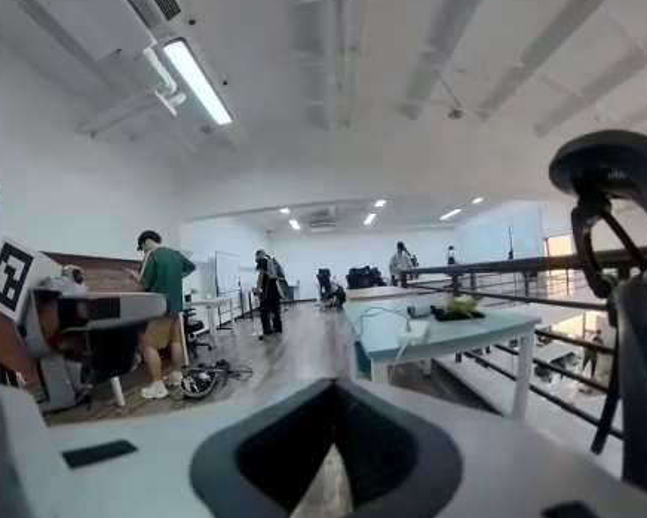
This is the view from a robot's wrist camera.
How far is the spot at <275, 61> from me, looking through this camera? I'd say 6.8 feet.
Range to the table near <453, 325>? The depth is 2.9 feet.
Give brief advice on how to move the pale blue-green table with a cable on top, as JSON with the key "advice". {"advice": "Clear the cable and other items off the top first, then lift the table by its frame from both ends and keep it level."}
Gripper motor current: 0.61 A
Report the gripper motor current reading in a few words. 0.61 A
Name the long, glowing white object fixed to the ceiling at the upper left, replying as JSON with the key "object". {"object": "ceiling light"}
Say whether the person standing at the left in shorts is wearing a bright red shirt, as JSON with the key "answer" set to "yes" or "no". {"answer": "no"}
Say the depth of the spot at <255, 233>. Roughly 18.5 feet from the viewpoint.
